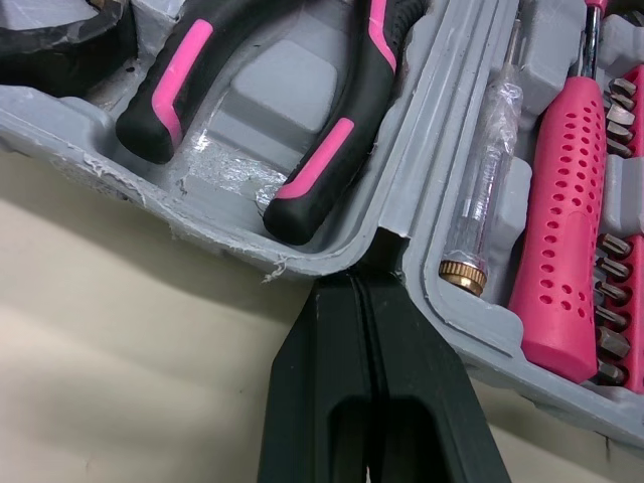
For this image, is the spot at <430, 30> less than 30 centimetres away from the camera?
yep
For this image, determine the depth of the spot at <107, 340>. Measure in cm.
Maybe 8.6 centimetres.
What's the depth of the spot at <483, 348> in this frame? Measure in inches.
About 3.5 inches from the camera.
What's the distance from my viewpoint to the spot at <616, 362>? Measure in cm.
10.7 centimetres, roughly.
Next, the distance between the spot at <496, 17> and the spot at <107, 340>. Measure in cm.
It comes to 14.6 centimetres.
